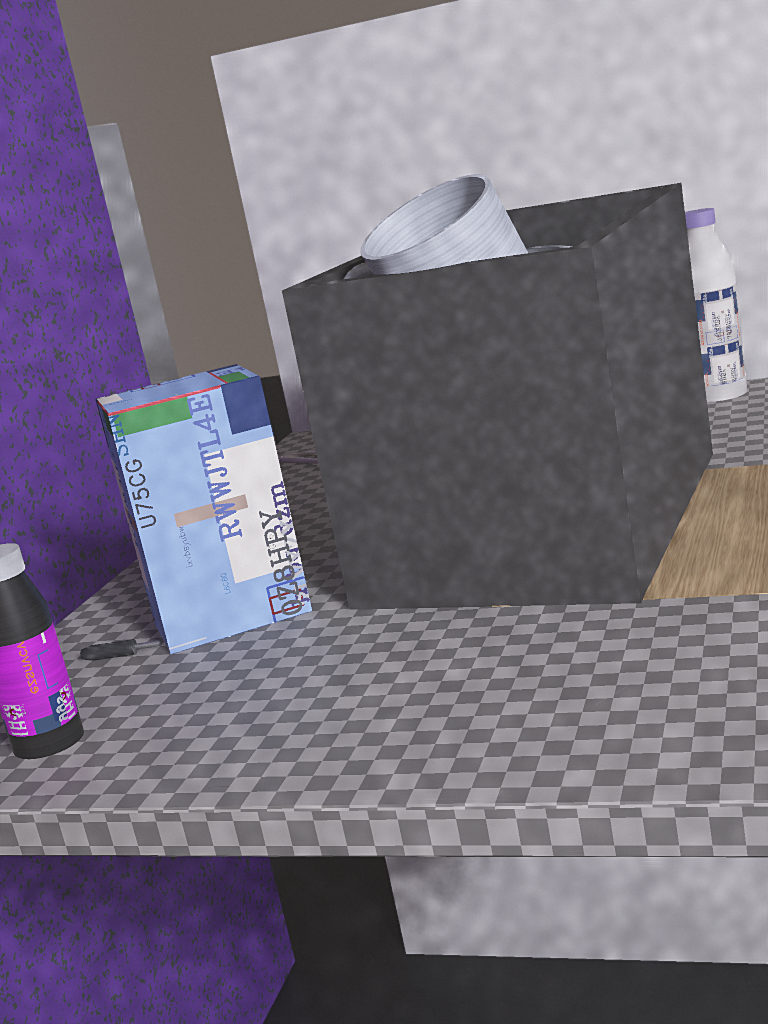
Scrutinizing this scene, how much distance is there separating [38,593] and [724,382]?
0.712m

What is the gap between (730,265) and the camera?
3.818 ft

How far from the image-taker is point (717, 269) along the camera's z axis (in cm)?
115.6

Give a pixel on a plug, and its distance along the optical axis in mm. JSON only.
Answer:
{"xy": [115, 649], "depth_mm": 855}

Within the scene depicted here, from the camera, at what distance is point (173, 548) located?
830 millimetres

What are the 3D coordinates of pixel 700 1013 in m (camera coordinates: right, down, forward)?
(0.362, 0.573, 1.447)

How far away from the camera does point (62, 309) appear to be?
4.218 feet

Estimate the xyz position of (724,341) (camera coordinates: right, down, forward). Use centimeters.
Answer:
(31.6, -15.8, 117.5)

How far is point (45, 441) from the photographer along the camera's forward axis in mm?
1237

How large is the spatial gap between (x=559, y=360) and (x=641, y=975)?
1.034 metres

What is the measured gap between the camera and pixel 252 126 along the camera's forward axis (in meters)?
1.333

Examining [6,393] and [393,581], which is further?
[6,393]

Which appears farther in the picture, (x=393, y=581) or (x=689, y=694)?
(x=393, y=581)

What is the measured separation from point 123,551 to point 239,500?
1.814 feet

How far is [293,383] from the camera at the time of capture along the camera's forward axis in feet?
4.658

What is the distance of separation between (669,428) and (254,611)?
31.5 cm

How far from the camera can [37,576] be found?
1205mm

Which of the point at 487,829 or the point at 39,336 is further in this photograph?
the point at 39,336
